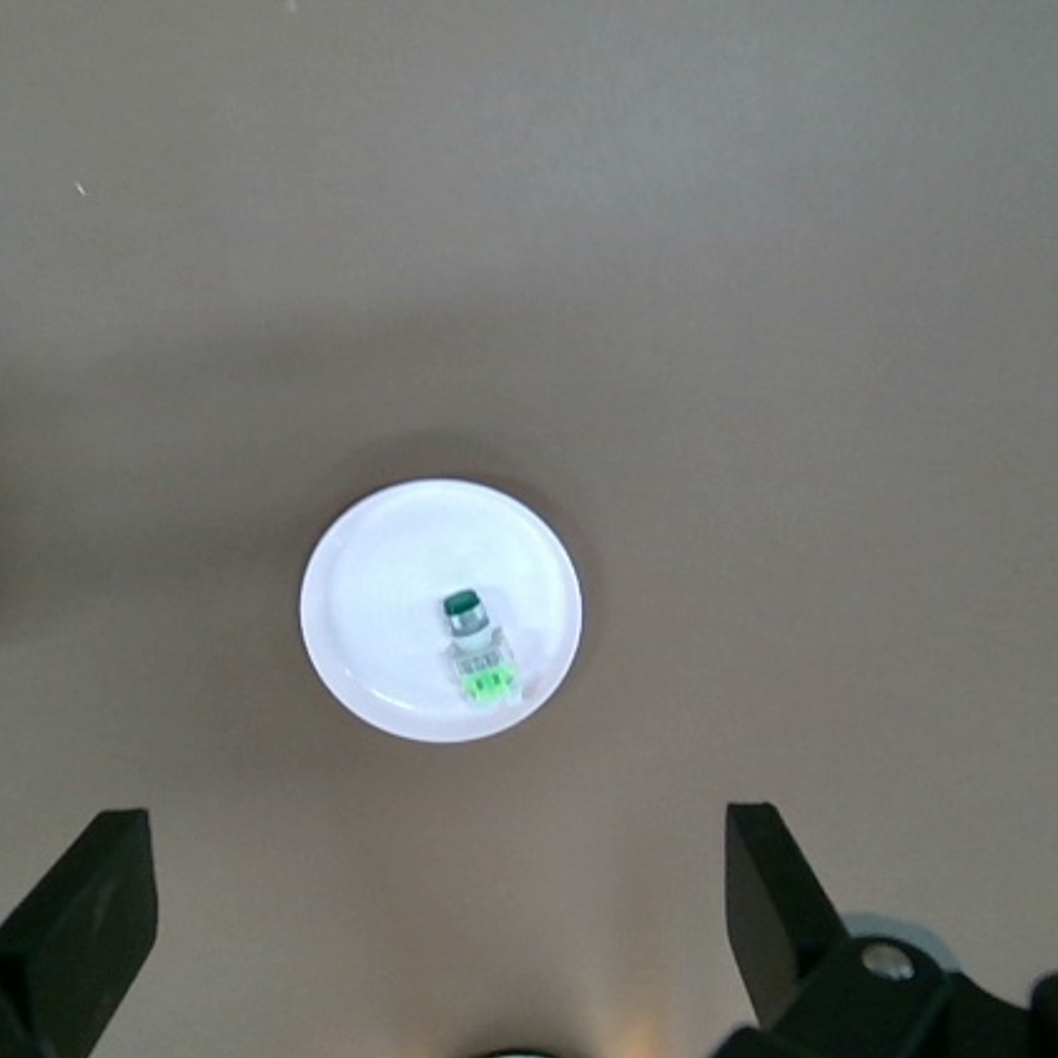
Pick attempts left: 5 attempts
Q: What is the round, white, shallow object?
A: It is a white plate.
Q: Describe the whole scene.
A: A round white plate sits on a plain grey-brown surface, with a small clear and green item lying on it. Two dark gripper fingers reach in from the lower left and lower right. The rest of the surface is mostly empty, apart from a few tiny pale specks.
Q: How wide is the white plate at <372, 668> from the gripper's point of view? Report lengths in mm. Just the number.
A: 187
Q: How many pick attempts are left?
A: There are 5 attempts left.
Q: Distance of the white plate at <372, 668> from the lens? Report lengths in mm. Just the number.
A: 660
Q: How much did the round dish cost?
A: Can't tell from the photo.
